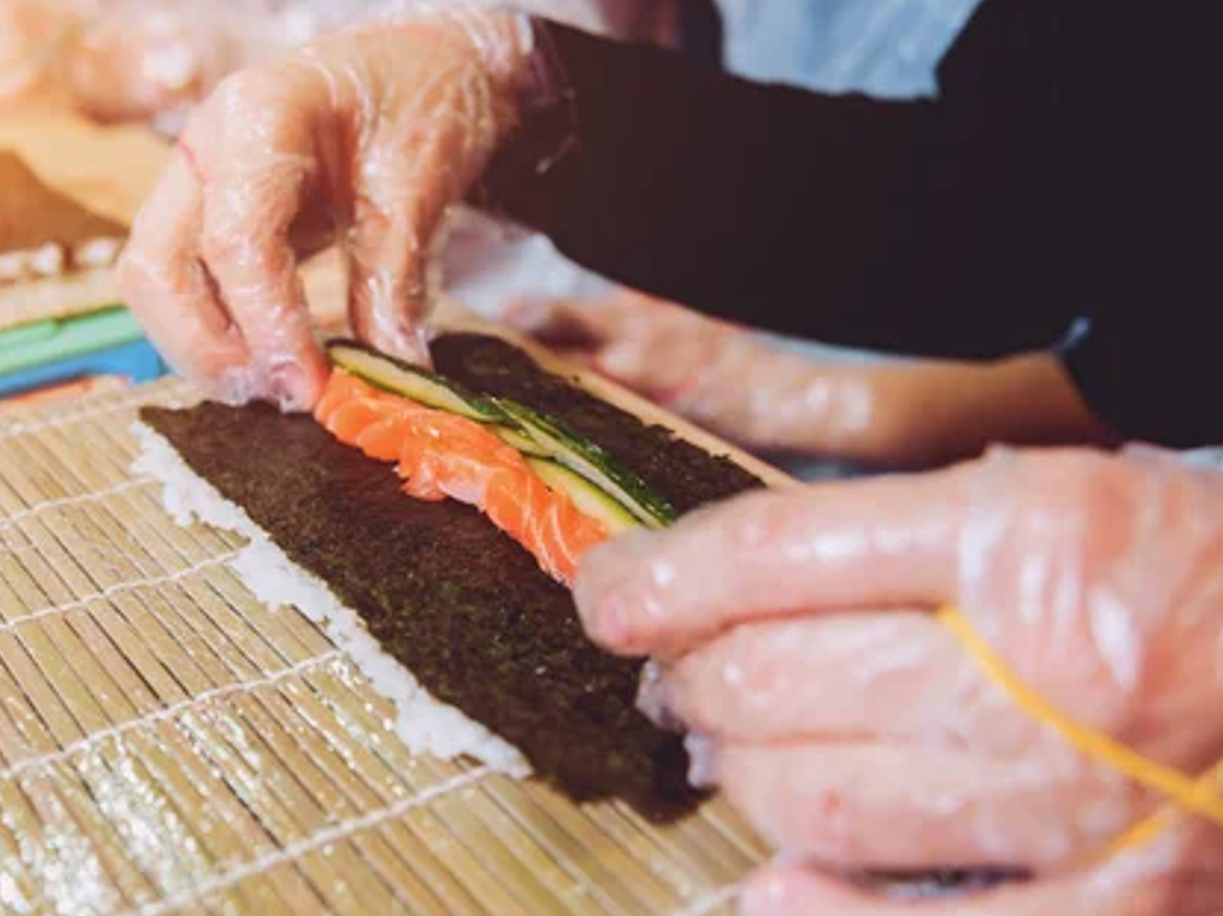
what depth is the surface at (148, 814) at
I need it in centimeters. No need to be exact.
Roughly 40 centimeters.
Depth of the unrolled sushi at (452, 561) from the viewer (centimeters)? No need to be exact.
Roughly 47 centimeters.
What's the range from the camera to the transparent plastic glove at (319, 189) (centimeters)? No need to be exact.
Roughly 57 centimeters.
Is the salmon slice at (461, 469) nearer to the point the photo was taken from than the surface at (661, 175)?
Yes.
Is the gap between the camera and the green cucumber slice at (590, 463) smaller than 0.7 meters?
Yes.
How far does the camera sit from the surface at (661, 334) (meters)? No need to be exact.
Roughly 0.71 meters.
